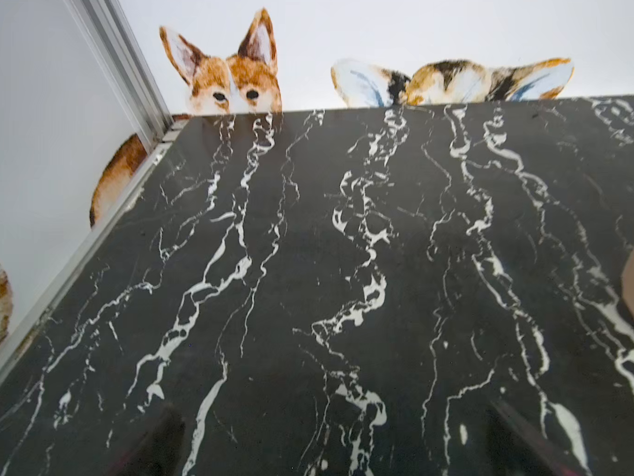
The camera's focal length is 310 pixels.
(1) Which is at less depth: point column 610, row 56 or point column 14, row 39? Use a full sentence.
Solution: Of point column 610, row 56 and point column 14, row 39, the lower depth value goes to point column 14, row 39.
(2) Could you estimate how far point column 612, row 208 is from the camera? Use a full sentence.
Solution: The depth of point column 612, row 208 is 233 mm.
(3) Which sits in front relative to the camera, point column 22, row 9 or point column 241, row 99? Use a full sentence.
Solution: Between point column 22, row 9 and point column 241, row 99, the one closer to the camera is point column 22, row 9.
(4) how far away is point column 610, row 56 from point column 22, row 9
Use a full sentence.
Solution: distance from point column 22, row 9 to point column 610, row 56 is roughly 601 mm
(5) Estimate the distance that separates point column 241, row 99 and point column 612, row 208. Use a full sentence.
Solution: The estimated distance from point column 612, row 208 to point column 241, row 99 is 418 mm.
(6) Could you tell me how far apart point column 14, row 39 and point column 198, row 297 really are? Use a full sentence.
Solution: Going straight from point column 14, row 39 to point column 198, row 297 covers 280 mm.
